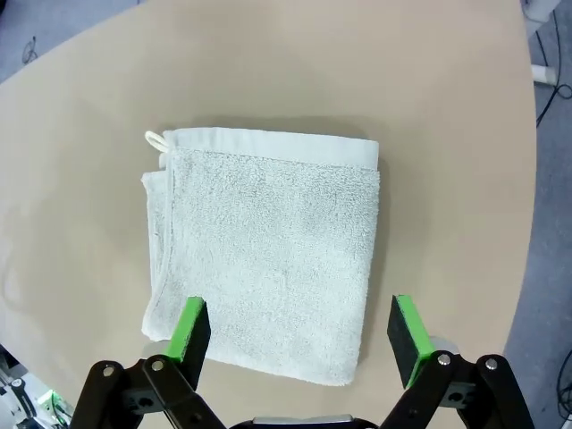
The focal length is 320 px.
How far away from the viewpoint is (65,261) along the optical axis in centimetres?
35.4

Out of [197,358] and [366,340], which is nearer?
[197,358]

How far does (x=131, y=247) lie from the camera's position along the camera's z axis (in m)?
0.304

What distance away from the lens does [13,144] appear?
0.380 metres

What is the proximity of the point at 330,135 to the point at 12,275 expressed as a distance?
602 mm

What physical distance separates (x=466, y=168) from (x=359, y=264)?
0.100 m

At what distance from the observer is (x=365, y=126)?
0.215m

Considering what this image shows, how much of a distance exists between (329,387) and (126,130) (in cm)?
30.7

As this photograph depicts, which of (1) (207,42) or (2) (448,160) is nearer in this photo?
(2) (448,160)

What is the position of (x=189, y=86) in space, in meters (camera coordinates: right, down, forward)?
(-0.085, -0.115, 0.256)

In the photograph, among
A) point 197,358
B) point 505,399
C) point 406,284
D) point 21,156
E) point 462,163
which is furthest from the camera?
point 21,156

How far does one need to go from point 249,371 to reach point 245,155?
0.639 feet

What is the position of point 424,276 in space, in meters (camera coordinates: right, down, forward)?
(0.098, 0.041, 0.218)

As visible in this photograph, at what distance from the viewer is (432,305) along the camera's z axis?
0.218m

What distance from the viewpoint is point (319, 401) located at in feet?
0.857

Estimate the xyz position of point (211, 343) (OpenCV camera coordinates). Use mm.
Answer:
(-62, 101, 247)

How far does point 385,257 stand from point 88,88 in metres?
0.353

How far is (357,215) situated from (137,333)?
279 mm

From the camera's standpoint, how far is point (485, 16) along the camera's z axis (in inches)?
6.78

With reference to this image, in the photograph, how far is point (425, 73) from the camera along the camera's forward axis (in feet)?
0.642

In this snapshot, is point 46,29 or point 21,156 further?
point 46,29

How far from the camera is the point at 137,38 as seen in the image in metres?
0.269

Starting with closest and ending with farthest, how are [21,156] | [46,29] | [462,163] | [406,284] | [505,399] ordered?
[505,399] → [462,163] → [406,284] → [21,156] → [46,29]
